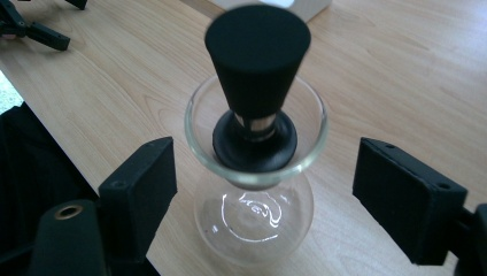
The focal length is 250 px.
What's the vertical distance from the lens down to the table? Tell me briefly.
The lens's height over the table is 22.0 cm.

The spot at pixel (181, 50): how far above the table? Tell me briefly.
The spot at pixel (181, 50) is 0.0 cm above the table.

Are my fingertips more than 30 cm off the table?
No.

